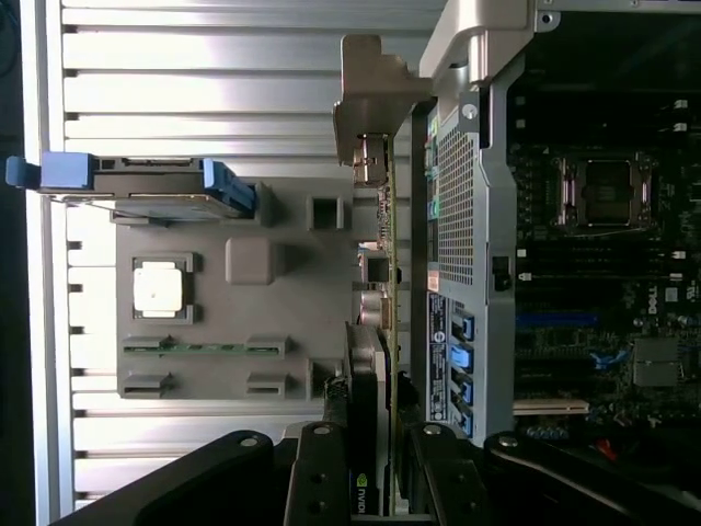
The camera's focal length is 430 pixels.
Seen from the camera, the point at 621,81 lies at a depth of 373 mm.
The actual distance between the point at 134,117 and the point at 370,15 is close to 242 mm.
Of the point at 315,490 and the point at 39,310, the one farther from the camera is the point at 39,310.
